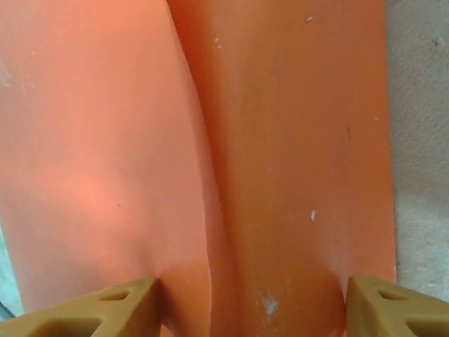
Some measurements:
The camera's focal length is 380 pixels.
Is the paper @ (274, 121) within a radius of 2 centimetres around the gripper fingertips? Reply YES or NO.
NO.
